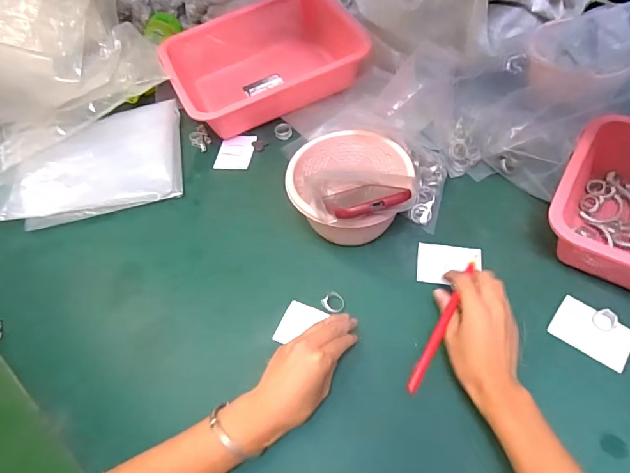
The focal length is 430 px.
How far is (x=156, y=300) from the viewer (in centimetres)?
52.9

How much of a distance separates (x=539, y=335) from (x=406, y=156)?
25.0 centimetres

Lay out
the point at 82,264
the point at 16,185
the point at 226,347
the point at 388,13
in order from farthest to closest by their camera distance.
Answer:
the point at 388,13, the point at 16,185, the point at 82,264, the point at 226,347

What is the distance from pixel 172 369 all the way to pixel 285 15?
644 mm

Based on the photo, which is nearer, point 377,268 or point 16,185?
point 377,268

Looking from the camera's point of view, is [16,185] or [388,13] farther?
[388,13]

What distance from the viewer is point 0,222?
602mm

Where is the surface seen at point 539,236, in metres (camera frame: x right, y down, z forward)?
(0.281, 0.000, 0.541)

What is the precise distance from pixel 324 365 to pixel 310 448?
0.284 ft

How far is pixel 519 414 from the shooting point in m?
0.365

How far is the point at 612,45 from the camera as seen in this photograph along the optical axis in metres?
0.618

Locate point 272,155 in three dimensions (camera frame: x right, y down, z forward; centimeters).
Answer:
(-6.6, -12.7, 67.2)

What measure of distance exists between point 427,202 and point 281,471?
1.172ft

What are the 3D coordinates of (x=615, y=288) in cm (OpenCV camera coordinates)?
(34.2, 5.9, 49.3)

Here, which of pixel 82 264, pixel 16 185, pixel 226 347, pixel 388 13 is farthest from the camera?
pixel 388 13

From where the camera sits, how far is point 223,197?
62.9 centimetres

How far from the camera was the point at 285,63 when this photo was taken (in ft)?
2.747

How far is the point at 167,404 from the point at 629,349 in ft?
1.618

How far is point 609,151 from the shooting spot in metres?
0.692

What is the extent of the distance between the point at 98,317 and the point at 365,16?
1.991 feet

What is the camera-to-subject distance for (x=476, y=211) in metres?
0.576

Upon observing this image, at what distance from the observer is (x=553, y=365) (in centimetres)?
45.1

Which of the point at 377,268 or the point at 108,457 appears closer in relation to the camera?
the point at 108,457
